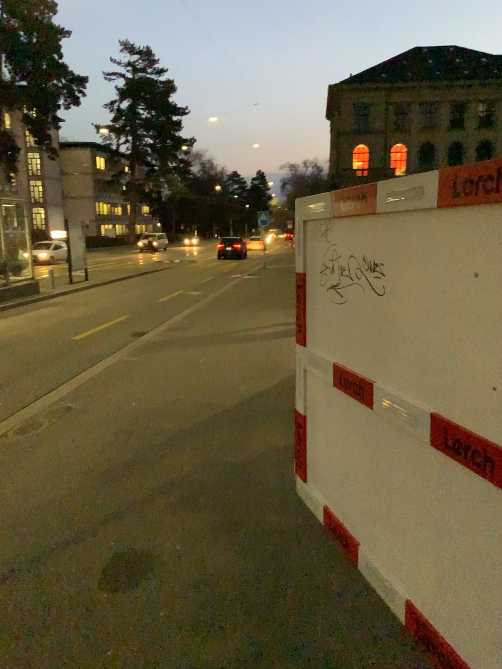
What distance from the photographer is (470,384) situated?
2137 millimetres

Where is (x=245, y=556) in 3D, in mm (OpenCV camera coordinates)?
(-25, 1364, 3299)

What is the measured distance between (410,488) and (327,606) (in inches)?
31.5

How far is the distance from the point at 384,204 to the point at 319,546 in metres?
2.08

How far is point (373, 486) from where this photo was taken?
2.96 metres

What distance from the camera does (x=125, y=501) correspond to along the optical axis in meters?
3.98

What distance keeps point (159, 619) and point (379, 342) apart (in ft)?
5.82

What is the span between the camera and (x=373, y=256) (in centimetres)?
280

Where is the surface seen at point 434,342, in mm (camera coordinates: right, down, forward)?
(781, 65, 2354)

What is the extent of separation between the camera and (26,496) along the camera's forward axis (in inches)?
160

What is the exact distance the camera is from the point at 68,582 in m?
3.08

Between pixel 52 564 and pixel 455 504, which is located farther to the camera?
pixel 52 564

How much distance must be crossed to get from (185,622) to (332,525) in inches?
43.9

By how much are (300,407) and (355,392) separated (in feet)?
3.13

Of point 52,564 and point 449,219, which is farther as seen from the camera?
point 52,564

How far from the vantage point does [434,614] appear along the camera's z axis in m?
2.46

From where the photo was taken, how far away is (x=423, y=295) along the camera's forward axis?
2398mm

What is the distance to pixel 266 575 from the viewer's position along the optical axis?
312cm

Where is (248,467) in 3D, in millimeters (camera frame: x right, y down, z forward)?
(-13, 1153, 4547)

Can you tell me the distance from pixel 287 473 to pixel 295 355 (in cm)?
107
